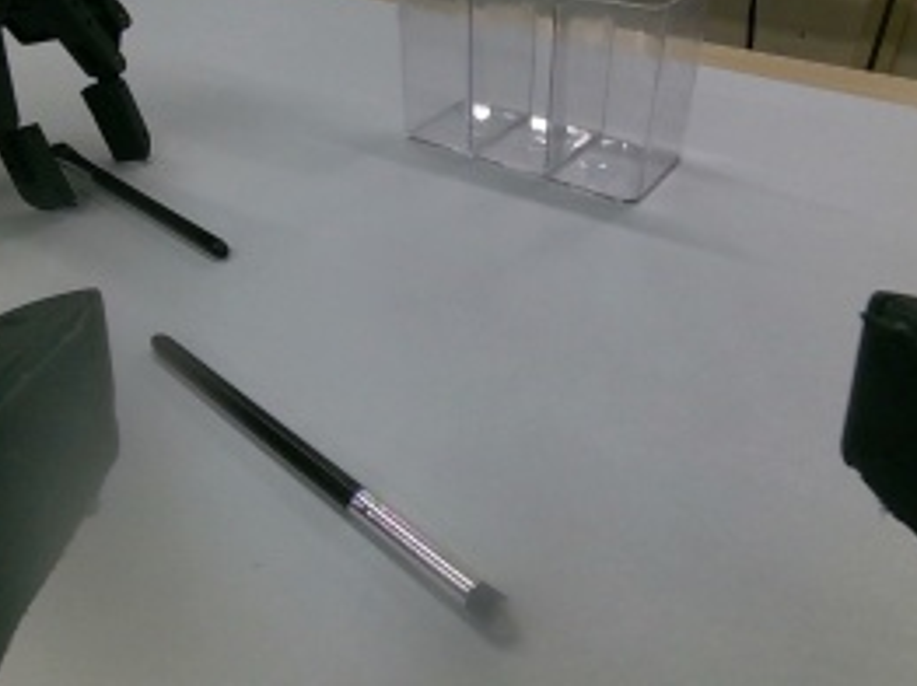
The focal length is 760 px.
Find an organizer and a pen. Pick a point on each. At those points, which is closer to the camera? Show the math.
Organizer: at (551, 5), depth ≈ 30.2 cm
Pen: at (379, 519), depth ≈ 19.8 cm
Compare the depths: 19.8 < 30.2
Answer: pen
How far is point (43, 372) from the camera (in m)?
0.068
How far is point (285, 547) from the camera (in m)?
0.195
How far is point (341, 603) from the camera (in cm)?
18.2
